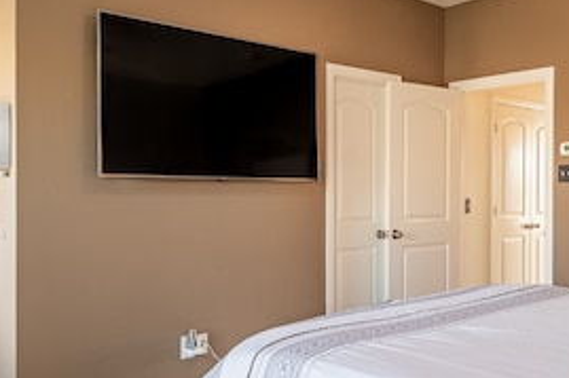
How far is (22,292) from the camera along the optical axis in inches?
125

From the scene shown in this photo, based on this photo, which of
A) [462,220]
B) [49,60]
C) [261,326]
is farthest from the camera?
[462,220]

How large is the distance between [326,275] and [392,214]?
2.22 ft

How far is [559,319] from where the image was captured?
2.01m

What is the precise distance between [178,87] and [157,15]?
0.40m

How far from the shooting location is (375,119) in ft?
15.5

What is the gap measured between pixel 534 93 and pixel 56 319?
4.87 m

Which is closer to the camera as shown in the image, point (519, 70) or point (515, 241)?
point (519, 70)

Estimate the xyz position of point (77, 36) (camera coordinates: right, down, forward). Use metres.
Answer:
(-1.02, -0.75, 3.40)

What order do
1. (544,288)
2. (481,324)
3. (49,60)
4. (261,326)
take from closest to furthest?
(481,324)
(544,288)
(49,60)
(261,326)

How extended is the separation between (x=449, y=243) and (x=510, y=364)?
359 cm

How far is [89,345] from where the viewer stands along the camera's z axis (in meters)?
3.36

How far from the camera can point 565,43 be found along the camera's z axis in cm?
450

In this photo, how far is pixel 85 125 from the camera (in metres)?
3.41

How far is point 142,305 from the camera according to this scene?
3.55 m

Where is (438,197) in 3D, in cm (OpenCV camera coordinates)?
(119, 7, 494)

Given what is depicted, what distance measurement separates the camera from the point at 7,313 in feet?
10.6

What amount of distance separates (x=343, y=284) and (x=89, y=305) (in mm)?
1789

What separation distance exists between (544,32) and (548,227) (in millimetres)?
1385

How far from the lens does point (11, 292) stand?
3190mm

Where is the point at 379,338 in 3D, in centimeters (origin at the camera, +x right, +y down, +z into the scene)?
(26, 41, 174)

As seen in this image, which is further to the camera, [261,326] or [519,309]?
[261,326]
